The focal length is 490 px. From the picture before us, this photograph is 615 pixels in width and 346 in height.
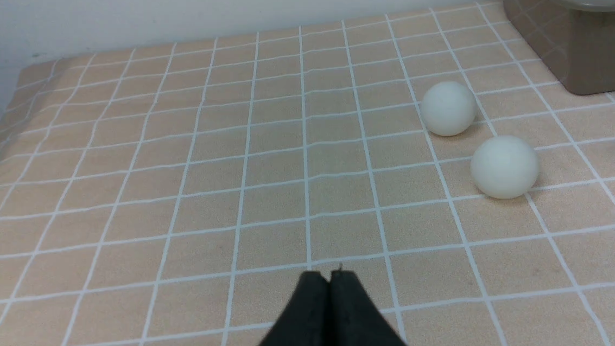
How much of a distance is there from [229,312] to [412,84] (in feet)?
0.844

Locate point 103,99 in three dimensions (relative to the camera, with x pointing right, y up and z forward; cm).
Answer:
(-20.0, 7.2, 49.1)

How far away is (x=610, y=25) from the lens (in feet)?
1.067

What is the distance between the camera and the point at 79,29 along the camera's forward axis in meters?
0.569

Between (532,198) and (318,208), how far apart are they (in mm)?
138

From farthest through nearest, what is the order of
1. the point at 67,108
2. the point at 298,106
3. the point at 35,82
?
the point at 35,82 > the point at 67,108 > the point at 298,106

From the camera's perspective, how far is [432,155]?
35.6 centimetres

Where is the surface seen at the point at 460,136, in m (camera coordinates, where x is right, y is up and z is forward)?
(0.115, 0.027, 0.368)

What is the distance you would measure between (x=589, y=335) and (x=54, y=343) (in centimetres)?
28.9

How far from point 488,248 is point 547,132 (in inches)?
4.79

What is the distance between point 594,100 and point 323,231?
0.238 meters

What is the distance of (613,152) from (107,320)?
343 mm

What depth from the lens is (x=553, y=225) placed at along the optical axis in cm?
29.3

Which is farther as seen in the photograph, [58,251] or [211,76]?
[211,76]

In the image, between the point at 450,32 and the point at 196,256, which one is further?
the point at 450,32

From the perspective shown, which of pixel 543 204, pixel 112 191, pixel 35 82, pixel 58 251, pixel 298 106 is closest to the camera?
pixel 543 204

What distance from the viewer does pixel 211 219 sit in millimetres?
341

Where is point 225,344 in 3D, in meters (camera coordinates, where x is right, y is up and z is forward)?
(-0.044, -0.093, 0.266)

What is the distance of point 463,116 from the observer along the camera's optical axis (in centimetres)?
34.8

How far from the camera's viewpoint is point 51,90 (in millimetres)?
521

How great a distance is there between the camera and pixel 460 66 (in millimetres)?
442

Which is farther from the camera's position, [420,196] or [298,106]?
[298,106]

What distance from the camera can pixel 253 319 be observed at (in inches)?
10.82
